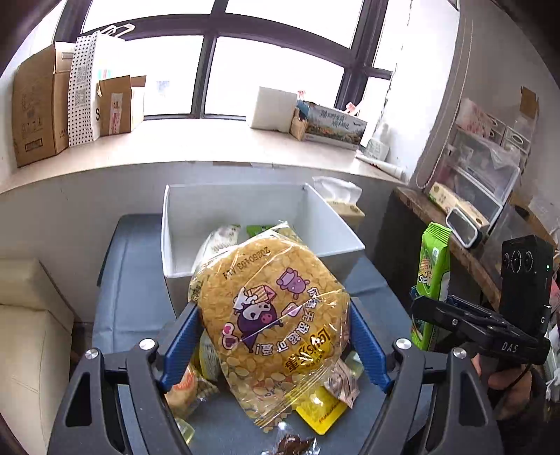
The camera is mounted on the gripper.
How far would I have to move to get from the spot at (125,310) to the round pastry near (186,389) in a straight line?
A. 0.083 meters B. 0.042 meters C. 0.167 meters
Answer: C. 0.167 meters
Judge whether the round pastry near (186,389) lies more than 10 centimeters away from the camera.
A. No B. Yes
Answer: B. Yes
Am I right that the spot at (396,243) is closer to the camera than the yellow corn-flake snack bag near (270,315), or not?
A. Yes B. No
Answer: B. No
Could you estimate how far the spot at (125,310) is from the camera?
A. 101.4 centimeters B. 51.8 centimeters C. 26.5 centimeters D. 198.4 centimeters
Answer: C. 26.5 centimeters
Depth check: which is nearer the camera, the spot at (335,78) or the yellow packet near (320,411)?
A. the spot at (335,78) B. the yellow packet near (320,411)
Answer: B. the yellow packet near (320,411)
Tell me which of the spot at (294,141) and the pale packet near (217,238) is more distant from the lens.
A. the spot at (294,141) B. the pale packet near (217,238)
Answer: A. the spot at (294,141)
